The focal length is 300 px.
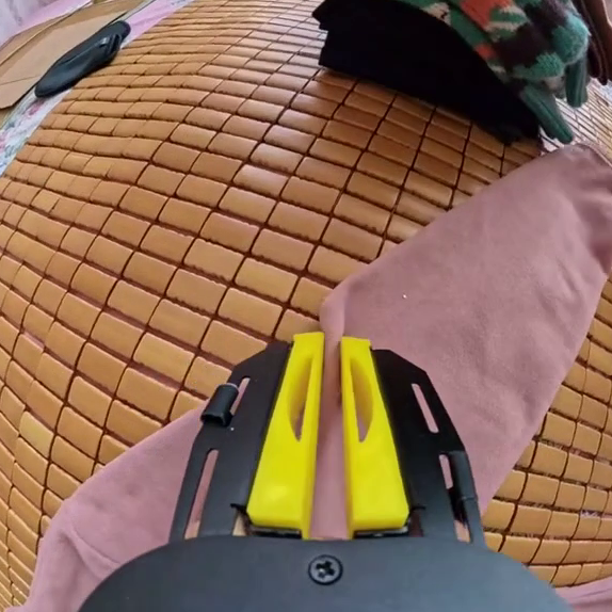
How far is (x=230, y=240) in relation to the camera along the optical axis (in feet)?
0.77

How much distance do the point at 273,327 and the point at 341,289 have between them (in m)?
0.06

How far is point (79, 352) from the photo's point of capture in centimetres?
20.9

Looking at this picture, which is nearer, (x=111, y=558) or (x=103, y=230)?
(x=111, y=558)

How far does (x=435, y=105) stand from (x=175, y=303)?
1.146 ft

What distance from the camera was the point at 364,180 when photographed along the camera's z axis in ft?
0.83

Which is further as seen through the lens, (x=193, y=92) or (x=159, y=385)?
(x=193, y=92)

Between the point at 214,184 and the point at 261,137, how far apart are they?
0.228ft

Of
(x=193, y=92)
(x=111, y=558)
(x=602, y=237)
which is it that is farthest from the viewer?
(x=193, y=92)

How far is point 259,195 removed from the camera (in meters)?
0.25

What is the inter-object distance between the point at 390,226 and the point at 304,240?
0.07 meters

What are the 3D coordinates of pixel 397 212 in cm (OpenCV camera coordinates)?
(7.7, -8.1, 24.5)

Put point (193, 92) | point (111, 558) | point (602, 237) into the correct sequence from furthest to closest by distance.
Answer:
point (193, 92)
point (602, 237)
point (111, 558)

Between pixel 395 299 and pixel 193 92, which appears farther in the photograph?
pixel 193 92

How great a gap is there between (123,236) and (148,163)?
83mm

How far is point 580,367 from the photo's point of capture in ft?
0.67

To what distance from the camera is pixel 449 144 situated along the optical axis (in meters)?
0.27

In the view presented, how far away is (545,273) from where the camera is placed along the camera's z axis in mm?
207

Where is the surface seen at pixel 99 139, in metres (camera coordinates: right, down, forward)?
(-0.244, -0.198, 0.280)

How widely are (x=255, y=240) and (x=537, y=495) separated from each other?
0.32 metres

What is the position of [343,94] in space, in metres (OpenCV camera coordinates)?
(0.036, -0.238, 0.291)

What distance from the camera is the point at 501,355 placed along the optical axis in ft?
0.63

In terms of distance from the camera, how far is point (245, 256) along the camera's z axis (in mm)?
232
